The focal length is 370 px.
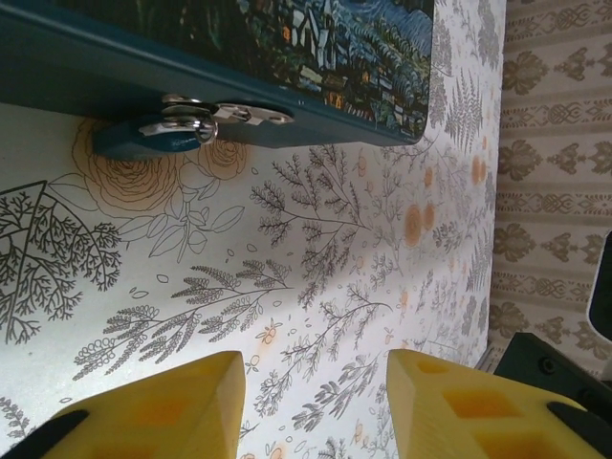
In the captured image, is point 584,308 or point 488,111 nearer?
point 488,111

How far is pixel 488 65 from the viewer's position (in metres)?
0.506

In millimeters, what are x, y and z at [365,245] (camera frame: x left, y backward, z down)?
(-41, -271, 11)

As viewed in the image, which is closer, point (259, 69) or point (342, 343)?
point (259, 69)

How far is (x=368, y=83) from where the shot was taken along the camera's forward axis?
4.36 inches

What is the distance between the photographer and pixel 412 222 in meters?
0.337

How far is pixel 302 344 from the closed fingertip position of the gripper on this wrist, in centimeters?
13.1

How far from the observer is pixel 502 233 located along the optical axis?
0.648 meters

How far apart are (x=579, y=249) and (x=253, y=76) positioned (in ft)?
2.217

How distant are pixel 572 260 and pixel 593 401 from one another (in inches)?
22.44

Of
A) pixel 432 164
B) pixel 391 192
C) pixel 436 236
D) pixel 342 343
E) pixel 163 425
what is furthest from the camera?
pixel 436 236

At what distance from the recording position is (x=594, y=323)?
123 millimetres

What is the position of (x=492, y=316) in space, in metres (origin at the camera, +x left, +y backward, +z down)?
(-0.333, -0.671, 0.156)

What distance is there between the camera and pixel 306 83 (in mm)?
88

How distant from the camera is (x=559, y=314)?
0.609 m

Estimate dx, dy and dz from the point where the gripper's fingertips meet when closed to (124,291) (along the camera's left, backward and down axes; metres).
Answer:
(0.068, -0.039, -0.012)

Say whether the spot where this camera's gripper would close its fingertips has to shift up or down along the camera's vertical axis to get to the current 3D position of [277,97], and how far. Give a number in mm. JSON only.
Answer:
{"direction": "up", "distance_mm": 63}

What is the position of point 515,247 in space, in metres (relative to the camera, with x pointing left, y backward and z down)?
(-0.356, -0.638, 0.029)

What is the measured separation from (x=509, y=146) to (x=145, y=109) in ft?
2.167

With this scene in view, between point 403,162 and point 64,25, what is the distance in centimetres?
28.7

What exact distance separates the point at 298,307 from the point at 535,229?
0.559m

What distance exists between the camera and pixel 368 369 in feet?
0.953

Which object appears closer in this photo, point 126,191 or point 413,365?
point 413,365

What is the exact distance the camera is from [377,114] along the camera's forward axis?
0.116 meters

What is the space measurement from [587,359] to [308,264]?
24.12 inches

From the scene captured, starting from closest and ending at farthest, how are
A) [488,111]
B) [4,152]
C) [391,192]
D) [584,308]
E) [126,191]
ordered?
[4,152], [126,191], [391,192], [488,111], [584,308]

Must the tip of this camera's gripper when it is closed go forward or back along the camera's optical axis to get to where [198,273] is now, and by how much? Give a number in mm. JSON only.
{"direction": "forward", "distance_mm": 64}
